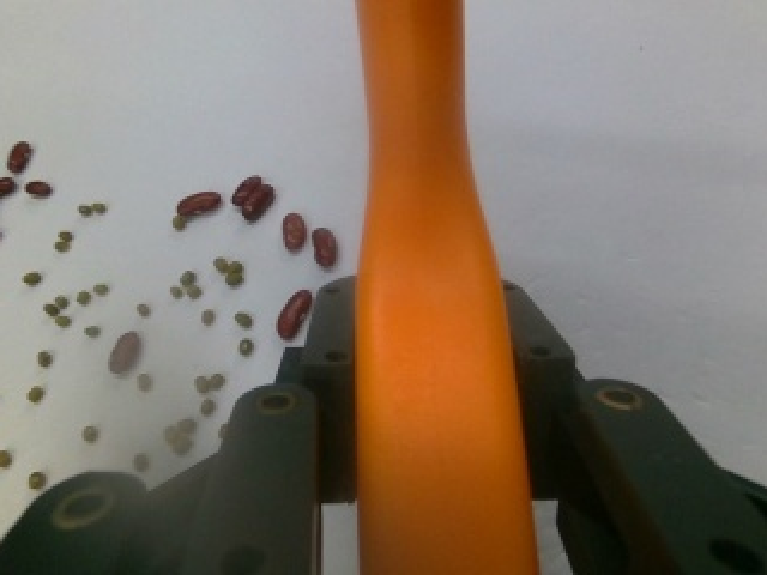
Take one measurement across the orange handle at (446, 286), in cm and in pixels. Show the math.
Physical size ≈ 2.2 cm
Endpoints: (358, 290), (499, 285)
Apparent size = √((499 - 358)² + (290 - 285)²) = 141 px
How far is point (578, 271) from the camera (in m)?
0.163
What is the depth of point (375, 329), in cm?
7.9
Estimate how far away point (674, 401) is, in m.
0.141
